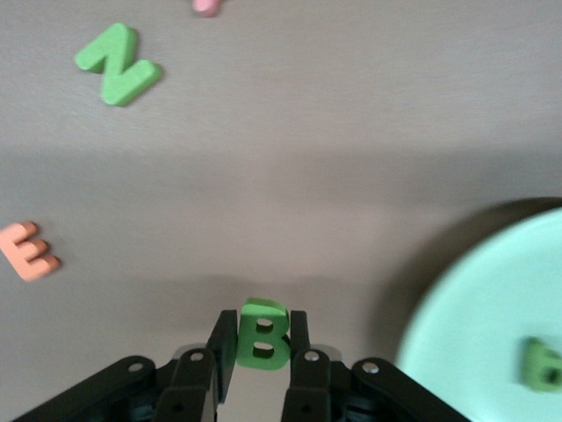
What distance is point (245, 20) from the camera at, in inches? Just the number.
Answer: 6.7
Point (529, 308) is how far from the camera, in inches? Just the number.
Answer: 7.7
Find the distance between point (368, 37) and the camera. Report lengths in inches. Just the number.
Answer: 6.7
